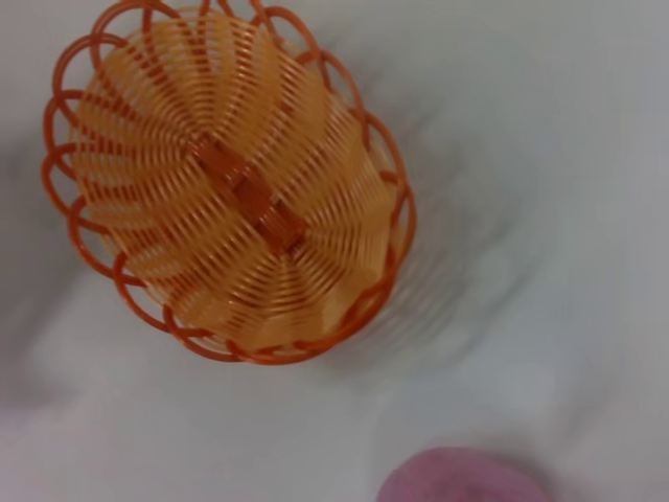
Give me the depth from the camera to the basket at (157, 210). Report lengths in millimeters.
Approximately 276 mm.
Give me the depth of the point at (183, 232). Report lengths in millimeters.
Approximately 272 mm.
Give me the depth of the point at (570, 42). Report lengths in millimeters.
Approximately 267 mm.
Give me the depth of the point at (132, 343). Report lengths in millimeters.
Approximately 278 mm.
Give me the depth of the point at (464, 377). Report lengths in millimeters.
Approximately 240 mm.
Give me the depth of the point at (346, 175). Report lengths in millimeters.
Approximately 255 mm.
